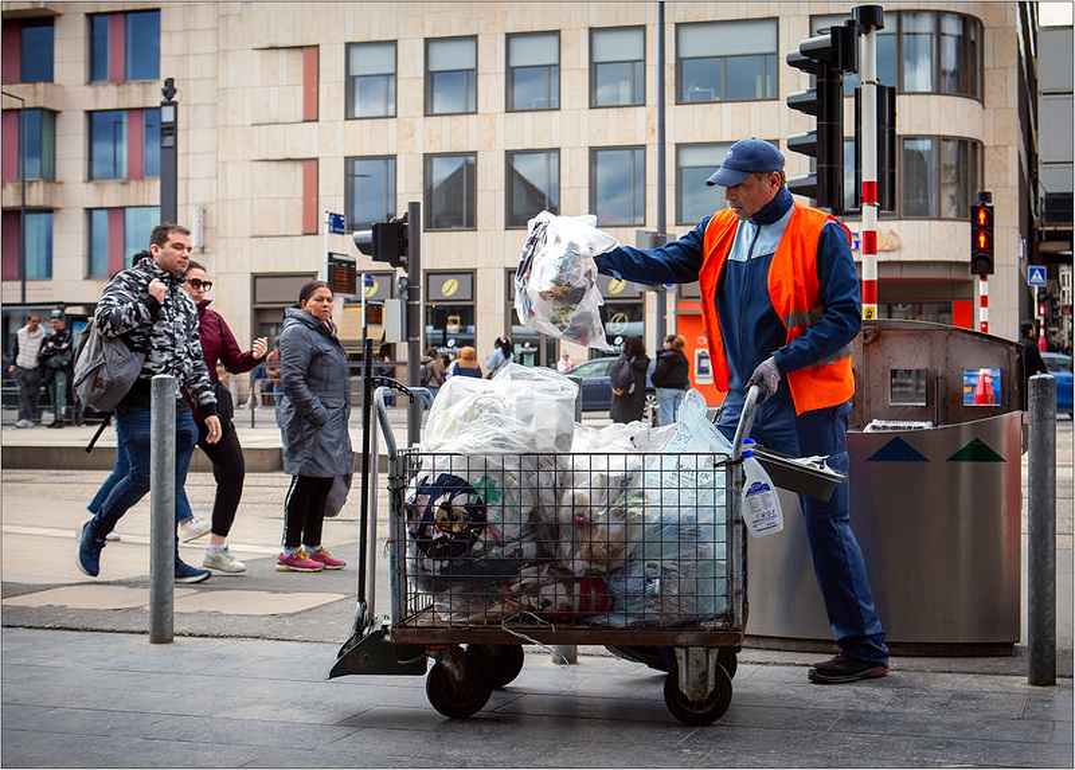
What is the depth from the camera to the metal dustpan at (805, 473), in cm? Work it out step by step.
Edge pixels: (754, 455), (845, 480)
Actual size across the line of sight ≈ 30.0 cm
Size in pixels = √((845 − 754)² + (480 − 455)²) = 94 px
Focal length ≈ 1260 px
Distance = focal length × actual size ÷ size in pixels = 1260 × 30.0 ÷ 94 = 402.1 cm
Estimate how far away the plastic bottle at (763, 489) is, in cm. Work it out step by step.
Edge pixels: (744, 440), (768, 535)
Actual size across the line of sight ≈ 30.0 cm
Size in pixels = √((768 − 744)² + (535 − 440)²) = 98 px
Distance = focal length × actual size ÷ size in pixels = 1260 × 30.0 ÷ 98 = 385.7 cm
